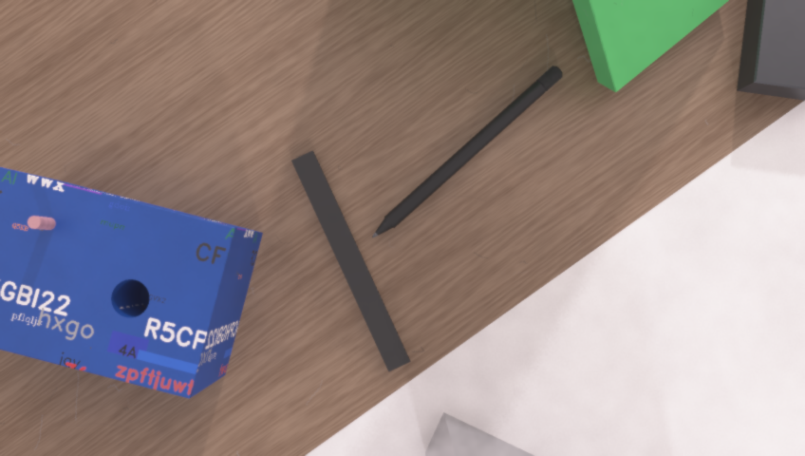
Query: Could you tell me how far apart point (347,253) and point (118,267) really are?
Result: about 4.3 inches
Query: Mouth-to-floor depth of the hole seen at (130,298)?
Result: about 1.3 inches
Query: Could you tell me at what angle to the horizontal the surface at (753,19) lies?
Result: about 90 deg
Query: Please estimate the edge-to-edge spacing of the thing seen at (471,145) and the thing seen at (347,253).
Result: about 0.4 inches
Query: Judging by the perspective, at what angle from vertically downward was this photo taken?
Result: about 3 deg
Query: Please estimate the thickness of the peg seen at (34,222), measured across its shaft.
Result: about 0.2 inches
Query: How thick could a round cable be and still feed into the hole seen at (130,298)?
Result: about 0.7 inches
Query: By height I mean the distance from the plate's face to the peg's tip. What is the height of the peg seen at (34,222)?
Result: about 0.5 inches
